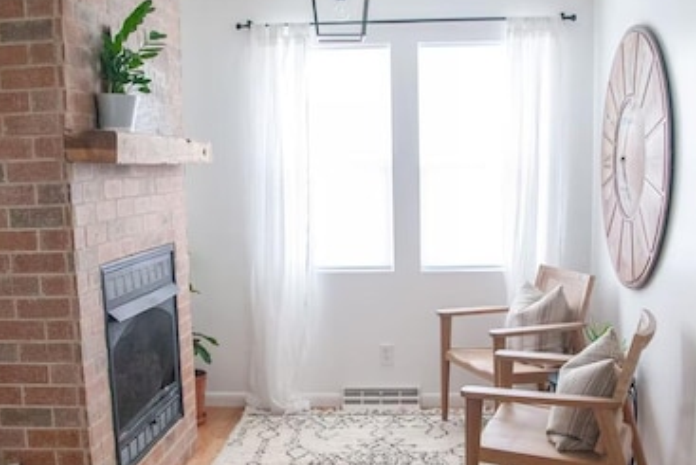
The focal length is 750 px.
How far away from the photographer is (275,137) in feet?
13.9

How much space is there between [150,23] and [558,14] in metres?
2.20

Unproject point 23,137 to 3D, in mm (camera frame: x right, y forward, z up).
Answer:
(-1065, 2513, 308)

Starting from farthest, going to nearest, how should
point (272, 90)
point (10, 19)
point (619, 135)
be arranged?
1. point (272, 90)
2. point (619, 135)
3. point (10, 19)

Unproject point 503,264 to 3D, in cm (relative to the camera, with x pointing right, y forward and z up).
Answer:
(90, 428, -19)

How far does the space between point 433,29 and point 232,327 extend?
2.06 metres

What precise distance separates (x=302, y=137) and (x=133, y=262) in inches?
59.9

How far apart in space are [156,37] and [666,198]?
2049 mm

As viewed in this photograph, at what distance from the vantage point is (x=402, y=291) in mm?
4363

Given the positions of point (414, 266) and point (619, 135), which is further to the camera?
point (414, 266)

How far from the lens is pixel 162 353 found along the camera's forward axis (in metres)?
3.36

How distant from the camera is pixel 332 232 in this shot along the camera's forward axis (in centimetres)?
442

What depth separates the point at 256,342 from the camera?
430 cm

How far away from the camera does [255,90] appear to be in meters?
4.24

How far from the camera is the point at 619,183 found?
3.57 metres

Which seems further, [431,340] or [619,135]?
[431,340]

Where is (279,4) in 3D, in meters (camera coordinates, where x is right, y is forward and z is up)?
(-0.38, 4.29, 1.26)

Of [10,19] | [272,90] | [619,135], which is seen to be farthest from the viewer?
[272,90]

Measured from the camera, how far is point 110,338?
2764mm

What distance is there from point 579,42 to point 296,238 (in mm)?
1904

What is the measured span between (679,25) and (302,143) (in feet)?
6.78

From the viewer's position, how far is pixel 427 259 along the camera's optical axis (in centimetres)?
439

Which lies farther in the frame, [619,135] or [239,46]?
[239,46]
